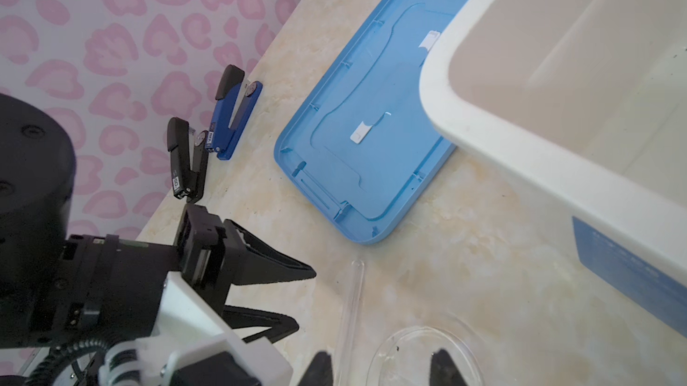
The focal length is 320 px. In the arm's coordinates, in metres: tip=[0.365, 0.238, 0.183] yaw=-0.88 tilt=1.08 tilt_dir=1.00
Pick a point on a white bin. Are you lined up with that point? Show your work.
White bin: pixel (628, 70)
Where the gripper would land, going straight down: (493, 377)
Offset right in the image ≈ 0.138 m
Offset up in the image ≈ 0.181 m
Image right, in the arm's axes = (cos(yaw), sin(yaw)) = (cos(-0.88), sin(-0.88)) = (0.637, -0.771)
Image up, in the arm's axes = (-sin(yaw), cos(yaw)) = (0.771, 0.637)
Move = offset right × image right + offset up × image up = 0.138 × (0.637, -0.771) + 0.181 × (0.771, 0.637) = (0.227, 0.009) m
New position = tip + move = (0.365, 0.238) + (0.227, 0.009) = (0.592, 0.247) m
Length of the move = √(0.227² + 0.009²) = 0.227 m
Lined up (within 0.02 m)? 0.227 ≥ 0.02, so no
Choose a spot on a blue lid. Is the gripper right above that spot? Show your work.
Blue lid: pixel (360, 148)
Where the gripper would land, going straight down: (493, 377)
Offset right in the image ≈ -0.113 m
Offset up in the image ≈ 0.228 m
Image right, in the arm's axes = (cos(yaw), sin(yaw)) = (cos(-0.88), sin(-0.88)) = (0.637, -0.771)
Image up, in the arm's axes = (-sin(yaw), cos(yaw)) = (0.771, 0.637)
Move = offset right × image right + offset up × image up = -0.113 × (0.637, -0.771) + 0.228 × (0.771, 0.637) = (0.104, 0.232) m
New position = tip + move = (0.365, 0.238) + (0.104, 0.232) = (0.469, 0.470) m
Length of the move = √(0.104² + 0.232²) = 0.254 m
Lined up (within 0.02 m)? 0.254 ≥ 0.02, so no
